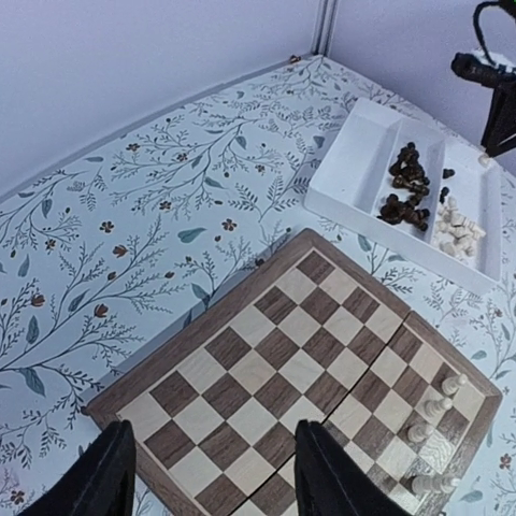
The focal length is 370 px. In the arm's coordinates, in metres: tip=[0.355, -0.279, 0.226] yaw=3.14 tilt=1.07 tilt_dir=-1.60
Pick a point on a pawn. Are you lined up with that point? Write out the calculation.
Pawn: at (452, 384)
Where the gripper would land if lowered vertically: (206, 466)
Error right in the image ≈ 0.221 m
Error up in the image ≈ 0.047 m
Image right, in the arm's axes = (cos(yaw), sin(yaw)) = (cos(3.14), sin(3.14)) = (-1.000, 0.002)
Image up, in the arm's axes = (-sin(yaw), cos(yaw)) = (-0.002, -1.000)
Move = error right × image right + error up × image up = 0.221 × (-1.000, 0.002) + 0.047 × (-0.002, -1.000) = (-0.221, -0.047) m
Goal = tip + move = (0.355, -0.279) + (-0.221, -0.047) = (0.134, -0.326) m
Distance to move = √((-0.221)² + (-0.047)²) = 0.226 m
Lined up (within 0.02 m)? 0.226 ≥ 0.02, so no
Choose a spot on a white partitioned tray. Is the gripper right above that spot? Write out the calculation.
White partitioned tray: at (349, 188)
Where the gripper would land if lowered vertically: (206, 466)
Error right in the image ≈ 0.186 m
Error up in the image ≈ 0.322 m
Image right, in the arm's axes = (cos(yaw), sin(yaw)) = (cos(3.14), sin(3.14)) = (-1.000, 0.002)
Image up, in the arm's axes = (-sin(yaw), cos(yaw)) = (-0.002, -1.000)
Move = error right × image right + error up × image up = 0.186 × (-1.000, 0.002) + 0.322 × (-0.002, -1.000) = (-0.187, -0.322) m
Goal = tip + move = (0.355, -0.279) + (-0.187, -0.322) = (0.168, -0.601) m
Distance to move = √((-0.187)² + (-0.322)²) = 0.372 m
Lined up (within 0.02 m)? 0.372 ≥ 0.02, so no
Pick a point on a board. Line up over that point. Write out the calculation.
Board: at (309, 341)
Where the gripper would land if lowered vertically: (206, 466)
Error right in the image ≈ 0.091 m
Error up in the image ≈ 0.106 m
Image right, in the arm's axes = (cos(yaw), sin(yaw)) = (cos(3.14), sin(3.14)) = (-1.000, 0.002)
Image up, in the arm's axes = (-sin(yaw), cos(yaw)) = (-0.002, -1.000)
Move = error right × image right + error up × image up = 0.091 × (-1.000, 0.002) + 0.106 × (-0.002, -1.000) = (-0.091, -0.106) m
Goal = tip + move = (0.355, -0.279) + (-0.091, -0.106) = (0.264, -0.385) m
Distance to move = √((-0.091)² + (-0.106)²) = 0.140 m
Lined up to begin with (within 0.02 m)? 0.140 ≥ 0.02, so no
